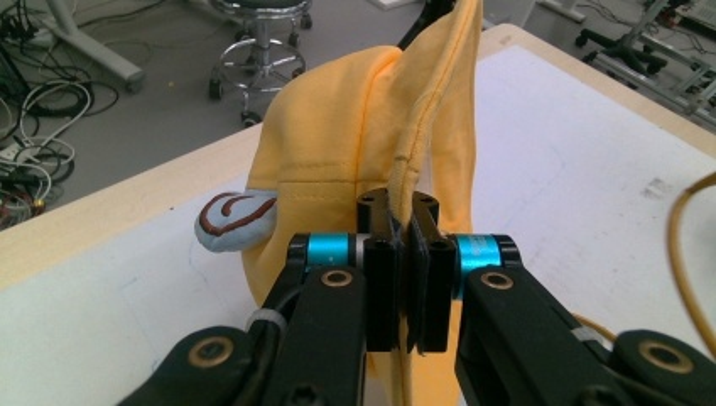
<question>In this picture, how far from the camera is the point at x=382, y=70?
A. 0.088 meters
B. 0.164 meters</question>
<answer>B</answer>
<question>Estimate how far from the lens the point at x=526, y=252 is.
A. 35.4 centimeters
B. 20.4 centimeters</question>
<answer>A</answer>
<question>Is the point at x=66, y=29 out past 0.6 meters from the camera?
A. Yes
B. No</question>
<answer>A</answer>
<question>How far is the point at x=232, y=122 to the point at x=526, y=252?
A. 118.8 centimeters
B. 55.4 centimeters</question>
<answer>A</answer>
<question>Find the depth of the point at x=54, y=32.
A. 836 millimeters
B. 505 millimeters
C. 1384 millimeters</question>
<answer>C</answer>
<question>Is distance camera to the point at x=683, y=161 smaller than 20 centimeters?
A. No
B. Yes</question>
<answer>A</answer>
